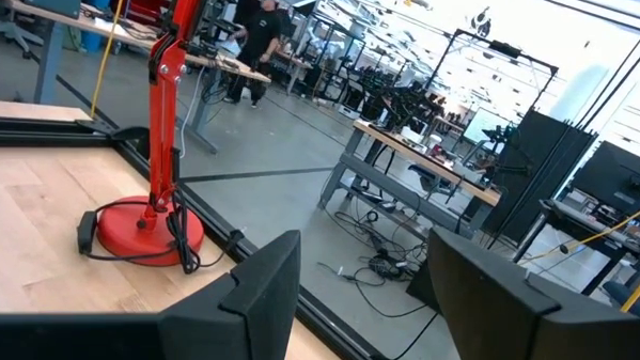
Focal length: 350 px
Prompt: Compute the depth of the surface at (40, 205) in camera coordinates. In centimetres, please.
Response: Approx. 49.9 cm.

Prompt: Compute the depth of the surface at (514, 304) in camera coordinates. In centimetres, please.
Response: Approx. 6.2 cm.

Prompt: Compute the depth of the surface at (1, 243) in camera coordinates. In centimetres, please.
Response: Approx. 41.9 cm.

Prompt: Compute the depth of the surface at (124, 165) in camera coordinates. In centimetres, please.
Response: Approx. 68.9 cm.

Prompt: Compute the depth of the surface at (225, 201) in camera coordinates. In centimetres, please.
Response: Approx. 254.0 cm.

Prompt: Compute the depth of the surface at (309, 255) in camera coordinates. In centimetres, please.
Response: Approx. 237.7 cm.

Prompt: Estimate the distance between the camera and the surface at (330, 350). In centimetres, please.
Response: Approx. 48.9 cm.

